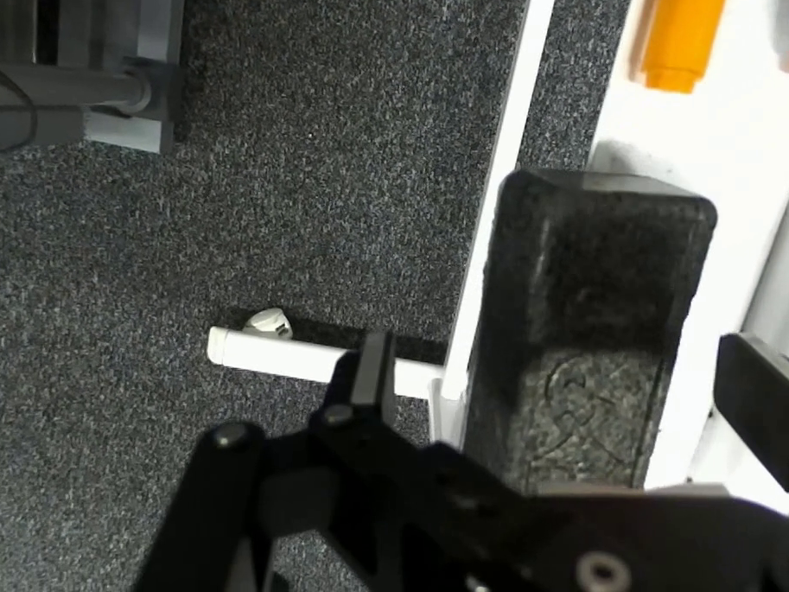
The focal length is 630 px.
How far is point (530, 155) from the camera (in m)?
0.868
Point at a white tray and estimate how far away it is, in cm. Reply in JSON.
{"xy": [653, 142], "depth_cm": 18.5}
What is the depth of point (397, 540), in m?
0.095
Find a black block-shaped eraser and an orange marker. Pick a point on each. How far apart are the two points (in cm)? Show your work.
Black block-shaped eraser: pixel (583, 315), depth ≈ 16.1 cm
Orange marker: pixel (683, 31), depth ≈ 16.7 cm
Difference across the image ≈ 8.0 cm
Depth difference = 16.7 - 16.1 = 0.6 cm
Total distance = √(difference across the image² + depth difference²) = √(8.0² + 0.6²) = 8.0 cm
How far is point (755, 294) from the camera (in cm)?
20.4
